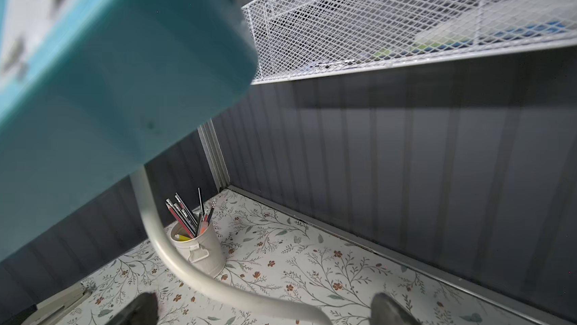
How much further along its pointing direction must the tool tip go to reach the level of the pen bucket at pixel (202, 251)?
29.5 cm.
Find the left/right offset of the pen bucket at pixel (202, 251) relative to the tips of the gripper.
Left: 13.5 cm.
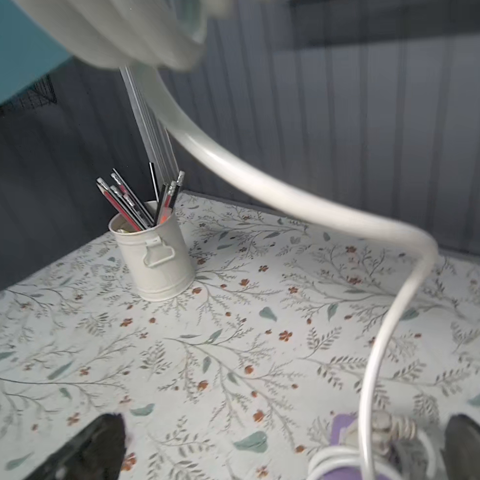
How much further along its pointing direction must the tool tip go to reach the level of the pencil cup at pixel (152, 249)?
33.8 cm.
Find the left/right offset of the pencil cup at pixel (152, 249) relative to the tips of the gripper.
Left: 18.8 cm.
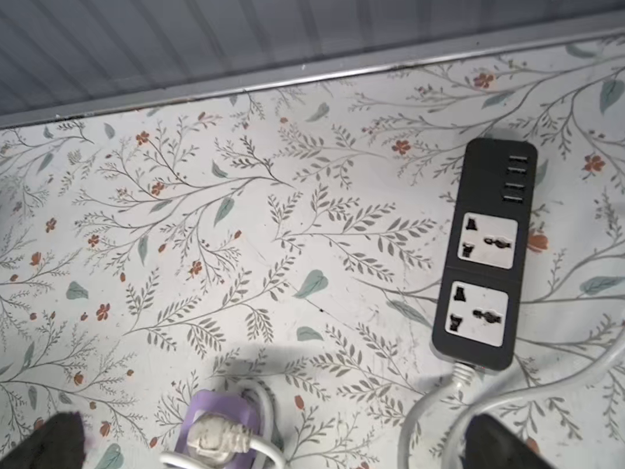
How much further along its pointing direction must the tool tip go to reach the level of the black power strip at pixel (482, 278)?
16.1 cm.
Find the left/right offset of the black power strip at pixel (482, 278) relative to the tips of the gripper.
Right: 14.0 cm.
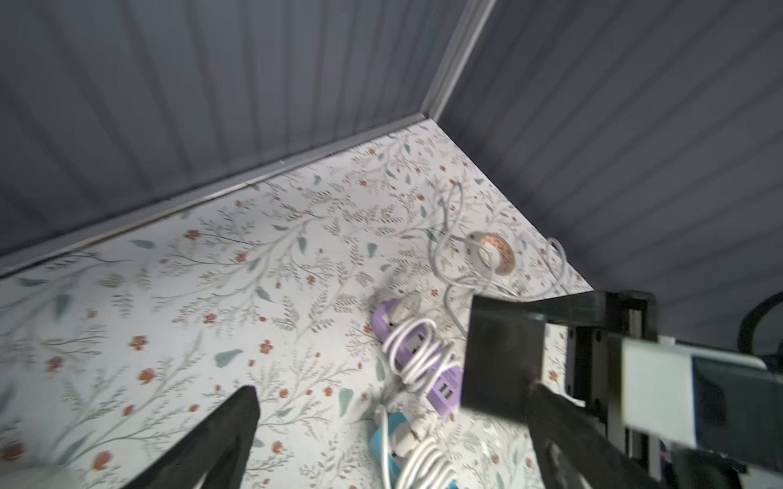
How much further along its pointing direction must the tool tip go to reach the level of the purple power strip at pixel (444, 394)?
16.5 cm.
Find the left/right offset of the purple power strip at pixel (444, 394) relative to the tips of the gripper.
Right: 6.7 cm.
